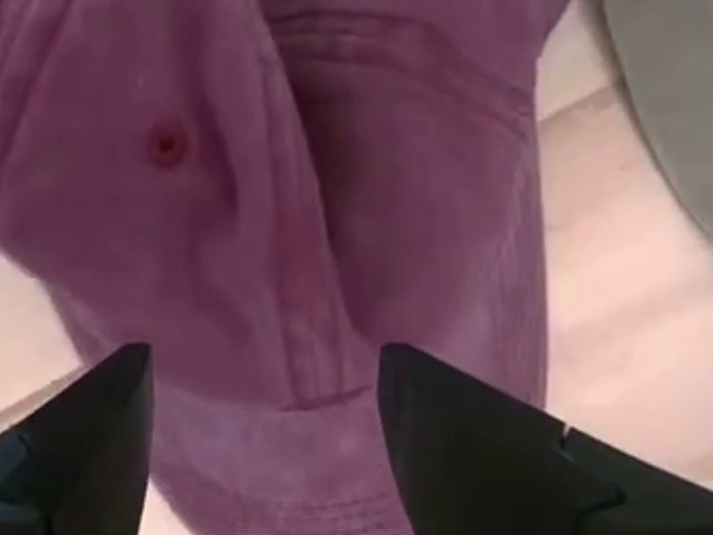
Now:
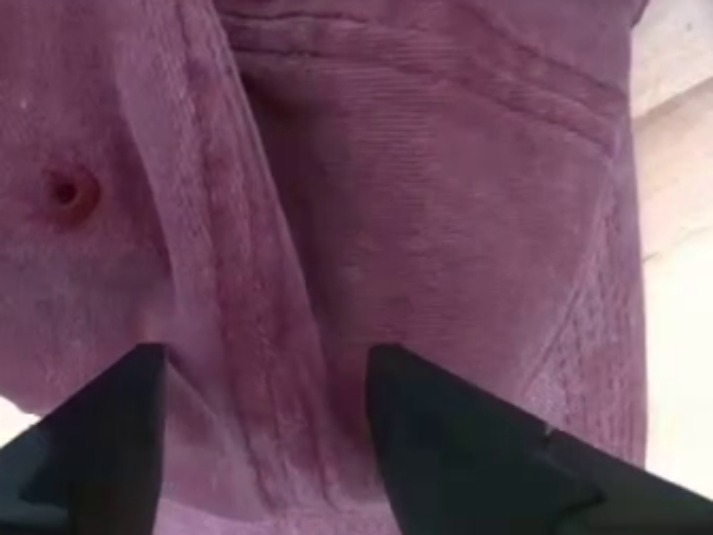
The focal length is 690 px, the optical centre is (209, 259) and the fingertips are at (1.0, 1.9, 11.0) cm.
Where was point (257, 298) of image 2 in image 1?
[299, 222]
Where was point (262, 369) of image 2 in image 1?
[302, 272]
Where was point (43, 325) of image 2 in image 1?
[129, 246]
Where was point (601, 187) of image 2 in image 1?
[518, 167]
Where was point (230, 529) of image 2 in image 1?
[244, 427]
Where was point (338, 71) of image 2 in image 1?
[345, 71]
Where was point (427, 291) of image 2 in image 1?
[404, 230]
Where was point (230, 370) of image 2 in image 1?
[279, 270]
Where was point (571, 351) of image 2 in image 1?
[497, 289]
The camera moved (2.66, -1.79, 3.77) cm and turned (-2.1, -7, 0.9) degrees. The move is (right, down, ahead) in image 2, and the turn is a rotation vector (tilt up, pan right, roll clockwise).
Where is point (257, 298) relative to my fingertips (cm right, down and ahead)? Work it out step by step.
Same point in image 1: (299, 222)
Lens distortion: small
Corrected for the turn = (299, 222) rotated by (2.1, 7, -0.9) degrees = (386, 193)
Disparity in x = 386 − 257 = 129 px
Pixels from centre = 386 − 209 = 177 px
Depth = (focal length × move right − pixels from centre × move ahead) / disparity = (690 × 2.66 − 177 × 3.77) / 129 = (1835.4 − 667.29) / 129 = 1168.11 / 129 = 9.1 cm
Right of the camera = (x − centre x) × depth / focal length = (257 − 209) × 9.1 / 690 = 0.6 cm
Down from the camera = (y − centre y) × depth / focal length = (298 − 259) × 9.1 / 690 = 0.5 cm
Offset = (right, down, depth) − fingertips = (0.6, 0.5, 9.1) − (1.0, 1.9, 11.0) = (-0.4, -1.4, -1.9) cm
If I closed now, would that point be between the fingertips? no
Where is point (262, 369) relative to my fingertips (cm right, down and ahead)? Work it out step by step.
Same point in image 1: (302, 272)
Lens distortion: small
Corrected for the turn = (302, 272) rotated by (2.1, 7, -0.9) degrees = (390, 245)
Disparity in x = 390 − 262 = 128 px
Pixels from centre = 390 − 209 = 181 px
Depth = (focal length × move right − pixels from centre × move ahead) / disparity = (690 × 2.66 − 181 × 3.77) / 128 = (1835.4 − 682.37) / 128 = 1153.03 / 128 = 9.0 cm
Right of the camera = (x − centre x) × depth / focal length = (262 − 209) × 9.0 / 690 = 0.7 cm
Down from the camera = (y − centre y) × depth / focal length = (369 − 259) × 9.0 / 690 = 1.4 cm
Offset = (right, down, depth) − fingertips = (0.7, 1.4, 9.0) − (1.0, 1.9, 11.0) = (-0.3, -0.5, -2.0) cm
If I closed now, would that point be between the fingertips? maybe
